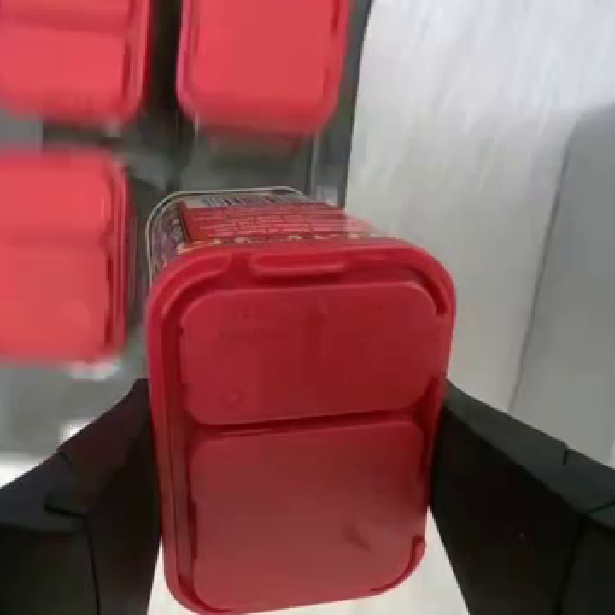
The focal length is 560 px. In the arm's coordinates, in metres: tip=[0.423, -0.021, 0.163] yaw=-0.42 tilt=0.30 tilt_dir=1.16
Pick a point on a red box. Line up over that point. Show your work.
Red box: at (294, 429)
Where the gripper would land: (291, 411)
Offset right in the picture ≈ -0.001 m
Offset up in the picture ≈ 0.001 m
Picture right, in the arm's axes = (cos(yaw), sin(yaw)) = (cos(-0.42), sin(-0.42)) = (0.913, -0.408)
Picture up, in the arm's axes = (-sin(yaw), cos(yaw)) = (0.408, 0.913)
Move = offset right × picture right + offset up × picture up = -0.001 × (0.913, -0.408) + 0.001 × (0.408, 0.913) = (-0.001, 0.001) m
New position = tip + move = (0.423, -0.021) + (-0.001, 0.001) = (0.422, -0.020) m
Length of the move = √((-0.001)² + 0.001²) = 0.001 m
Lined up already (within 0.02 m)? 0.001 < 0.02, so yes
